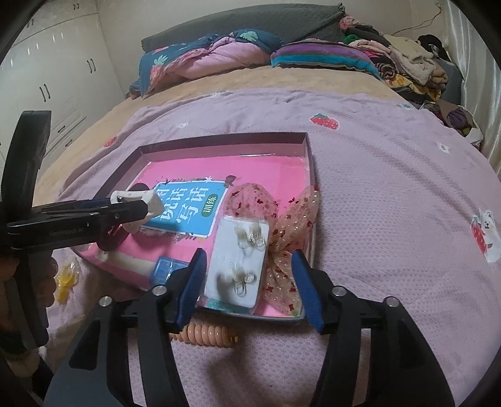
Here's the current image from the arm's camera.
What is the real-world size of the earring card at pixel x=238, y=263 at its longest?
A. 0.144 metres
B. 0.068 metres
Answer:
B
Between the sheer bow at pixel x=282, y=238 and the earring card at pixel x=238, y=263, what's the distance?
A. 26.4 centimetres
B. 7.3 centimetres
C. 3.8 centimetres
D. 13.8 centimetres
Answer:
C
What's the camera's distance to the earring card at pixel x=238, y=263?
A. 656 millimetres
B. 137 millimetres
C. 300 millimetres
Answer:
B
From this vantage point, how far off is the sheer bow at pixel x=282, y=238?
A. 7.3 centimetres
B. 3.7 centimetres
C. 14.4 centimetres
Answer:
C
